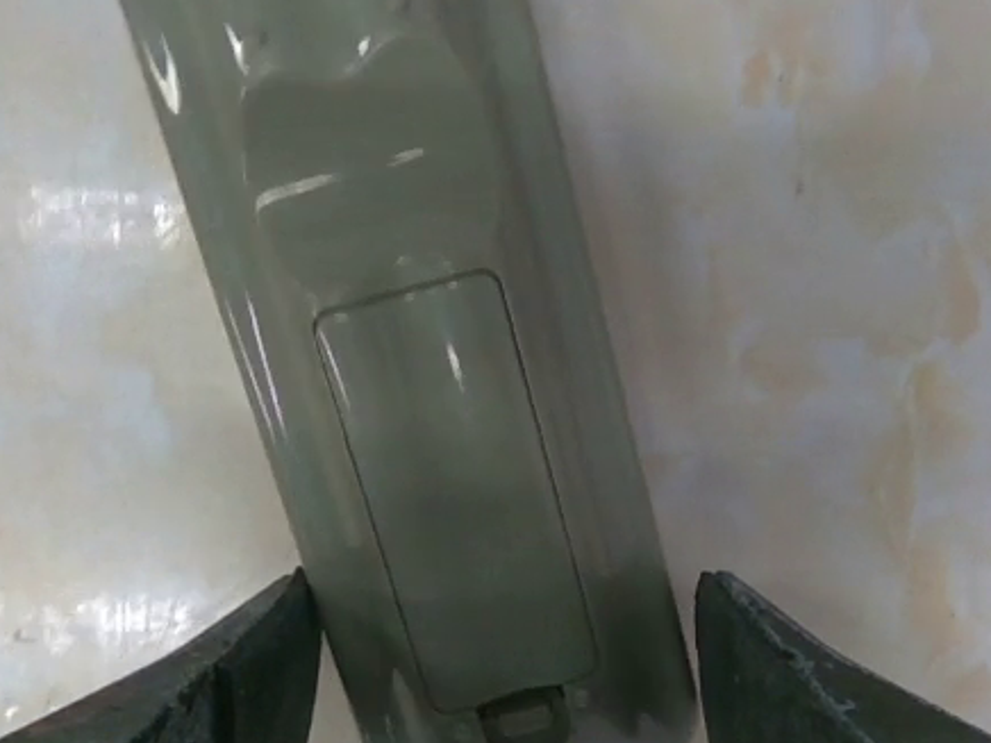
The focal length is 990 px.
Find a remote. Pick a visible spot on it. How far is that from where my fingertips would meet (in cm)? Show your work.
Where the fingertips would meet: pixel (506, 601), depth: about 14.9 cm
Remote: pixel (444, 437), depth: about 12.2 cm
Ahead = object depth - fingertip depth = 12.2 - 14.9 = -2.7 cm
Right of the fingertips: about -0.7 cm
Down from the fingertips: about -2.4 cm
Total distance = sqrt(ahead^2 + right^2 + down^2) = sqrt((-2.7)^2 + (-0.7)^2 + (-2.4)^2) = 3.7 cm
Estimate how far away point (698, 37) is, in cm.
13.9
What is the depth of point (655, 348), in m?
0.147
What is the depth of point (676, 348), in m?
0.148
